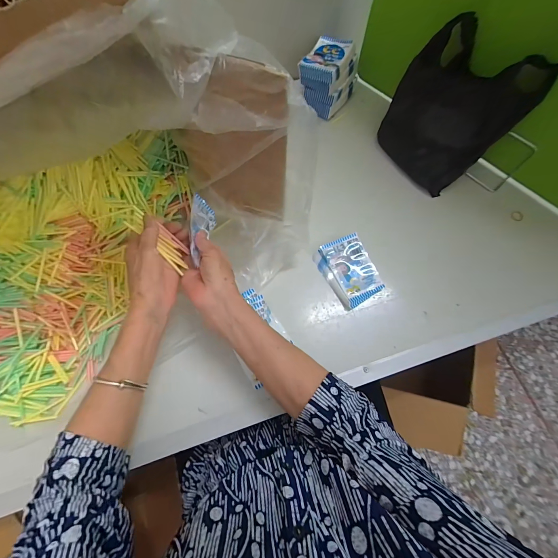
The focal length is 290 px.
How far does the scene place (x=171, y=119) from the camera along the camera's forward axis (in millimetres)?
292

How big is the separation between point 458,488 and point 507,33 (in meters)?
1.16

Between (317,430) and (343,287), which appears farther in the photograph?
(343,287)

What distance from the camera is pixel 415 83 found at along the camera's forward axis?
49.4cm

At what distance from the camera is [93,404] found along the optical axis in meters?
0.31

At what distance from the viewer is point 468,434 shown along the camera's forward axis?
3.216ft

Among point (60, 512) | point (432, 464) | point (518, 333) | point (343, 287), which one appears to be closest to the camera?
point (60, 512)

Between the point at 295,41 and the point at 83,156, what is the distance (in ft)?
1.81

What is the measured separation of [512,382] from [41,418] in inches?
53.24

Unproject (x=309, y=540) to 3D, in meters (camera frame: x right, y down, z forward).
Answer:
(0.025, 0.219, 0.242)

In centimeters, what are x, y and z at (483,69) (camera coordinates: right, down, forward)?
(30.8, -31.5, 43.6)

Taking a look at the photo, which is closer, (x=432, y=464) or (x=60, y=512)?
(x=60, y=512)

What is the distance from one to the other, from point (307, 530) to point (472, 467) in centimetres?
100.3

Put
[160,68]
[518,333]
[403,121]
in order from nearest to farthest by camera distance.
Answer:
[160,68]
[403,121]
[518,333]

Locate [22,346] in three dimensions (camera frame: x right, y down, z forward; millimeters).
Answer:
(-348, 92, 393)

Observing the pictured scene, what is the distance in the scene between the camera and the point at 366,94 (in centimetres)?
60.4

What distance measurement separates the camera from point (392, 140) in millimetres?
562

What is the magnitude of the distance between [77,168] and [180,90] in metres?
0.30

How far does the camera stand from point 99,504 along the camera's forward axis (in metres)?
0.28

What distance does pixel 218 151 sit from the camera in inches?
13.96

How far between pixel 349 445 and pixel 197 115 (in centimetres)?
37.5

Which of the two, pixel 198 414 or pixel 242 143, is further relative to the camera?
pixel 198 414

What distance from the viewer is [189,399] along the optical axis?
41.0cm
